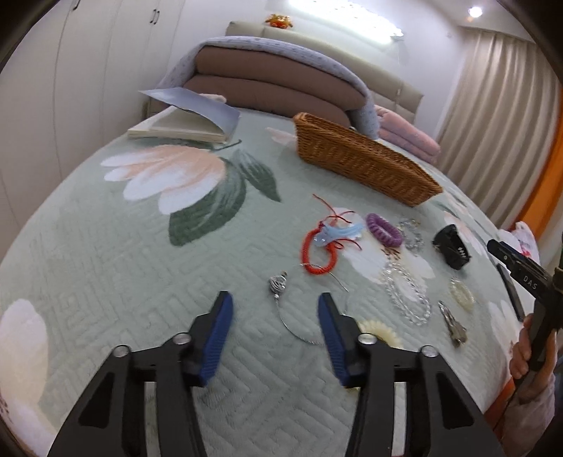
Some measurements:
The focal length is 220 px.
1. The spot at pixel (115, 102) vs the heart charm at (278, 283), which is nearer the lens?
the heart charm at (278, 283)
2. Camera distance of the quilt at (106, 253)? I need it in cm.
12.1 centimetres
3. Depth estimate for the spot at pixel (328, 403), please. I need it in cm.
9.4 centimetres
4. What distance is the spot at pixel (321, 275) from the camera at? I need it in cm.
16.4 centimetres
